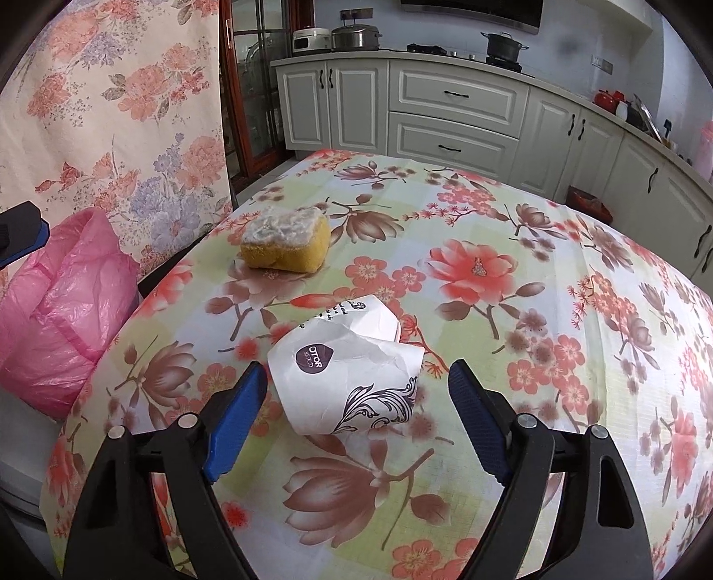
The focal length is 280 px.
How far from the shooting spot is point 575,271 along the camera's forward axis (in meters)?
0.204

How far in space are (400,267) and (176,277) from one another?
0.655 ft

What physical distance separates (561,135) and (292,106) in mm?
1610

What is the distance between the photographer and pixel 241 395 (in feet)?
0.284

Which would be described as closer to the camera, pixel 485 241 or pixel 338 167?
pixel 485 241

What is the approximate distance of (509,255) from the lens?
0.715 feet

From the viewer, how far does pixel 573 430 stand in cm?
11.7

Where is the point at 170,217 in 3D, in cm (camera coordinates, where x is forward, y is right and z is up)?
(45.2, -38.4, 16.0)

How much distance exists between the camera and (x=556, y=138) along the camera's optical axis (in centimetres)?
96.4

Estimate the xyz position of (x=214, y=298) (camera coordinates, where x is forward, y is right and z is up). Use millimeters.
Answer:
(196, -114, -2)

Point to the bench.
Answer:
[557, 357]

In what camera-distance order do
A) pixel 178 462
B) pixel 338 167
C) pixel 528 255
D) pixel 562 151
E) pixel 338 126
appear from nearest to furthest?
pixel 178 462 → pixel 528 255 → pixel 338 167 → pixel 562 151 → pixel 338 126

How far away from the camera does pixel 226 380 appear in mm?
152

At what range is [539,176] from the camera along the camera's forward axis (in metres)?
1.167

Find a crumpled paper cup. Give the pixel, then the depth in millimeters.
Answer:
(352, 362), 109 millimeters

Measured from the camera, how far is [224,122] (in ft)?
4.584

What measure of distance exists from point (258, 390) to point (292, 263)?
0.378 ft

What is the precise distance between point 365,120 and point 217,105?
119.0 cm

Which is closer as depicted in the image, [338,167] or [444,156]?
[338,167]
